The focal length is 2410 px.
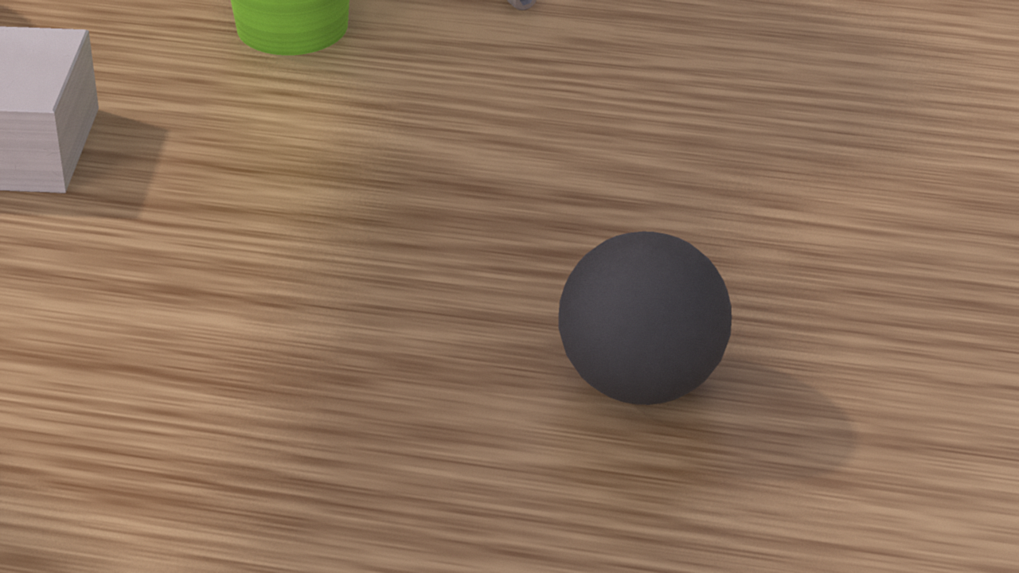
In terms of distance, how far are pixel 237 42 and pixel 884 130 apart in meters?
0.264

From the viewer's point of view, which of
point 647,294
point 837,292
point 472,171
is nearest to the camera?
point 647,294

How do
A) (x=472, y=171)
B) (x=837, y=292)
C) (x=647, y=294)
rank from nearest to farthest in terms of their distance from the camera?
(x=647, y=294) < (x=837, y=292) < (x=472, y=171)

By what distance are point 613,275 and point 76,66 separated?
252 millimetres

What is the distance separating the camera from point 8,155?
2.914 ft

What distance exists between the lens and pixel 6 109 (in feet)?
2.875

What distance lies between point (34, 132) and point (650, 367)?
260 millimetres

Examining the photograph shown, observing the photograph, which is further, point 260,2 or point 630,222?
point 260,2

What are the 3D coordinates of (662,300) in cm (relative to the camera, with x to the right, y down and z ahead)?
(4.8, 0.4, 76.1)

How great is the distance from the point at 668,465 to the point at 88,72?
0.295m

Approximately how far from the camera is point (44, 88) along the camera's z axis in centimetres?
88.7

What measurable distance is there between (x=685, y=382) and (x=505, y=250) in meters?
0.119

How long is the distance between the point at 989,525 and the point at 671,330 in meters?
0.116

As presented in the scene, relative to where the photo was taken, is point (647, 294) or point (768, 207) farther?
point (768, 207)

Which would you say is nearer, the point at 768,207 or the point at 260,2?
the point at 768,207

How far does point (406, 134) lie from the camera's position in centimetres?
92.7

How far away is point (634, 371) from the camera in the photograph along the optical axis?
76.6cm

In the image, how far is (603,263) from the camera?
2.530ft

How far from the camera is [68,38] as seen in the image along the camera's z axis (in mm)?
915

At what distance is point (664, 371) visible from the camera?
30.18 inches

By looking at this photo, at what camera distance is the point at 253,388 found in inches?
31.72

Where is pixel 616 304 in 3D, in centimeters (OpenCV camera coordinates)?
(3.4, 0.6, 76.3)

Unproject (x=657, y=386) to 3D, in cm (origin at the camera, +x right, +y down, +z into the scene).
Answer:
(4.7, 3.2, 77.1)
